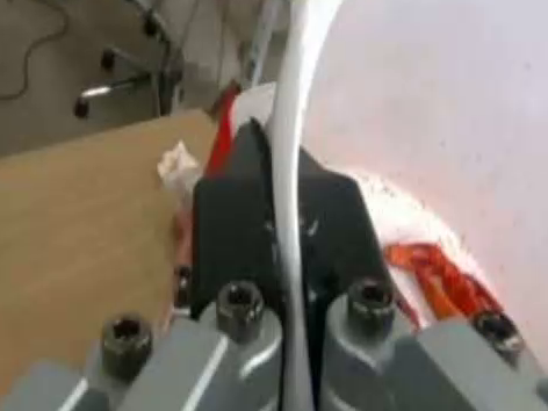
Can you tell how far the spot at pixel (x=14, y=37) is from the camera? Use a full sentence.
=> The camera is separated from the spot at pixel (x=14, y=37) by 2.370 m.
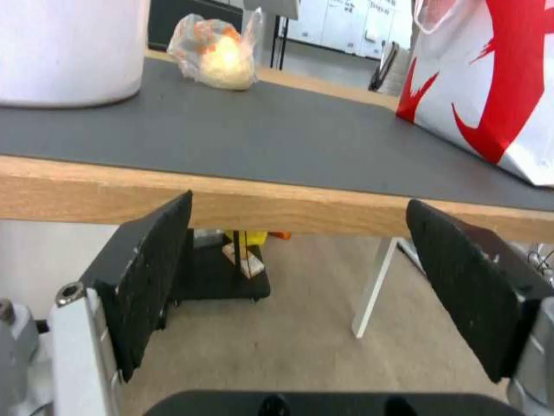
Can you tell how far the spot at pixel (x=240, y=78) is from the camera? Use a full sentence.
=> The camera is separated from the spot at pixel (x=240, y=78) by 0.409 m.
